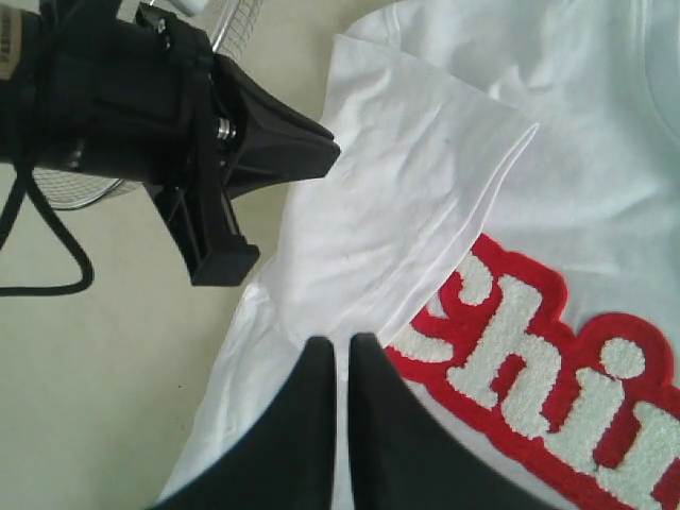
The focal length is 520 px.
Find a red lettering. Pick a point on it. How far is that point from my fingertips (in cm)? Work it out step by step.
Where the fingertips would meet: at (344, 377), depth ≈ 12.0 cm
Red lettering: at (531, 361), depth ≈ 25.0 cm
Ahead = object depth - fingertip depth = 25.0 - 12.0 = 13.0 cm
Right of the fingertips ≈ 9.1 cm
Down from the fingertips ≈ 2.9 cm
Straight-line distance = sqrt(ahead^2 + right^2 + down^2) = sqrt(13.0^2 + 9.1^2 + 2.9^2) = 16.1 cm
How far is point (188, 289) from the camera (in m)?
0.39
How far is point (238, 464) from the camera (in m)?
0.07
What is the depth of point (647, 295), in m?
0.23
